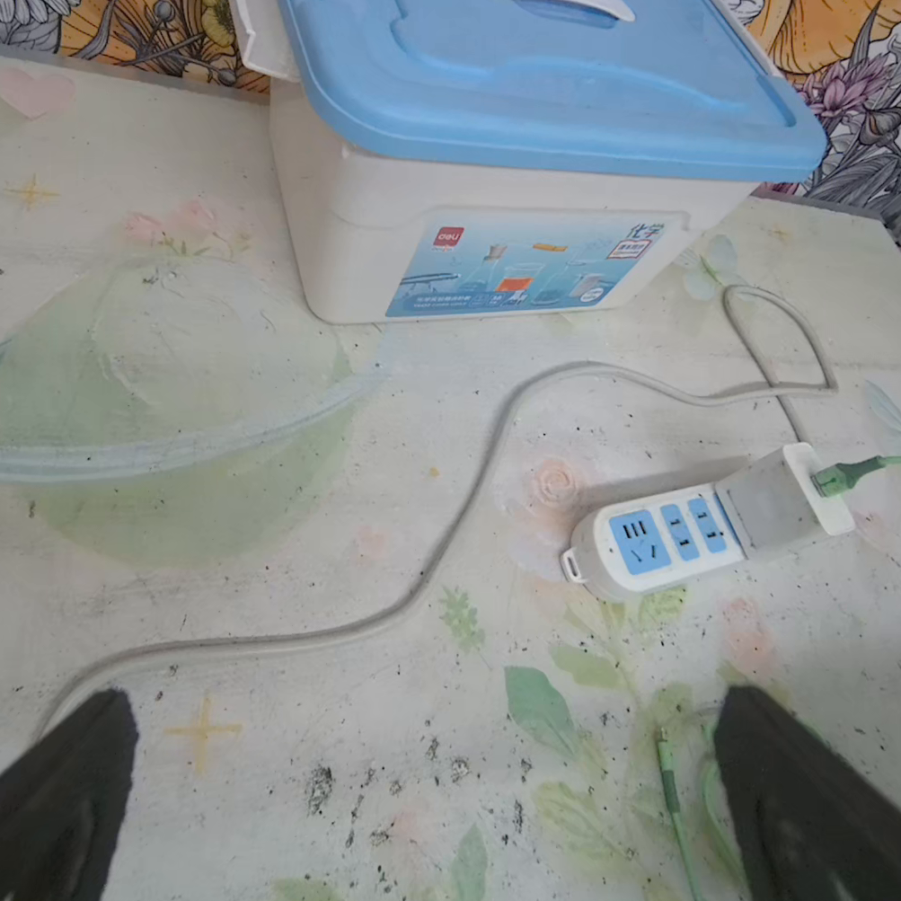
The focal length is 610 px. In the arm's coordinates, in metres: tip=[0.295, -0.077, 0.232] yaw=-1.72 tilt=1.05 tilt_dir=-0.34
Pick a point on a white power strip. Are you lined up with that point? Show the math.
White power strip: pixel (646, 543)
Going straight down, the gripper lands at: (279, 763)
Error right in the picture ≈ 0.205 m
Error up in the picture ≈ 0.111 m
Picture right, in the arm's axes = (cos(yaw), sin(yaw)) = (cos(-1.72), sin(-1.72)) = (-0.149, -0.989)
Picture up, in the arm's axes = (-sin(yaw), cos(yaw)) = (0.989, -0.149)
Move = error right * picture right + error up * picture up = 0.205 * (-0.149, -0.989) + 0.111 * (0.989, -0.149) = (0.079, -0.219) m
Goal = tip + move = (0.295, -0.077) + (0.079, -0.219) = (0.374, -0.296) m
Distance to move = sqrt(0.079^2 + (-0.219)^2) = 0.233 m
Lined up (within 0.02 m)? 0.233 >= 0.02, so no
